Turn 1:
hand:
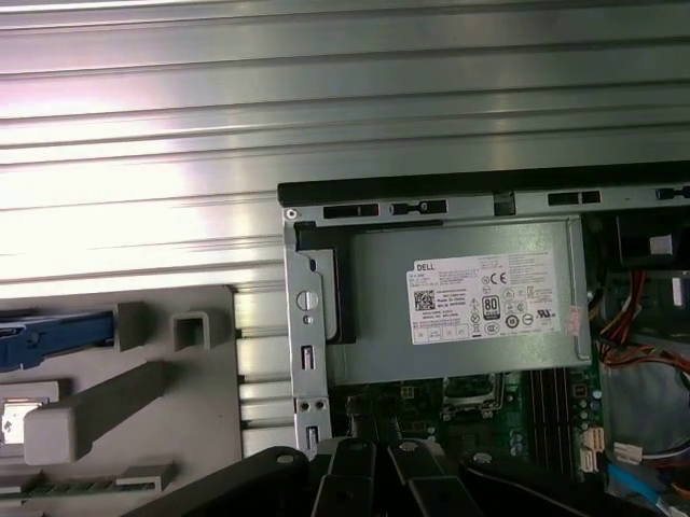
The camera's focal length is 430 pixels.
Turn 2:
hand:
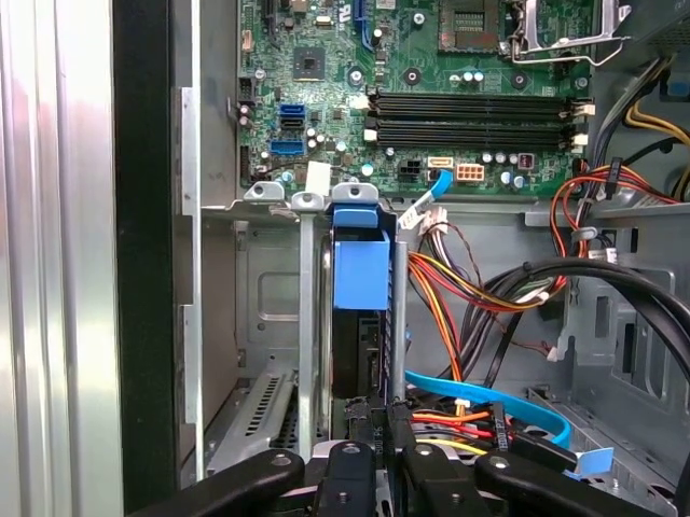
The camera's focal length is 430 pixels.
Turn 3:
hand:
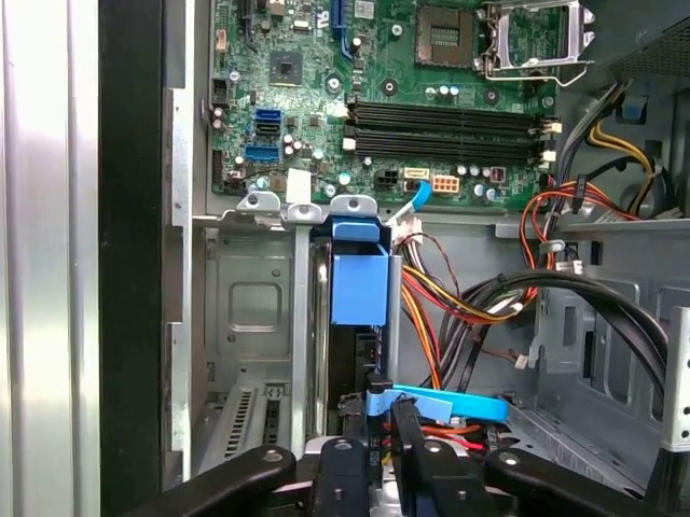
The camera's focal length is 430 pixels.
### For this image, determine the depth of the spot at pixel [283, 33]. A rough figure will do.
29 cm

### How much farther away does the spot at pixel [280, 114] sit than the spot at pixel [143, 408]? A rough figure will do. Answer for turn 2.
14 cm

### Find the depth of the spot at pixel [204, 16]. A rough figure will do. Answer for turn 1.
37 cm

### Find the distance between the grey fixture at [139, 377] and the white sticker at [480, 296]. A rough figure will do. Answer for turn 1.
26 cm

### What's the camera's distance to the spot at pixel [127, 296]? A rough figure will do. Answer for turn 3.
13 cm

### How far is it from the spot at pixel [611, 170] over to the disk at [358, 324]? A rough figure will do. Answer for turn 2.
21 cm

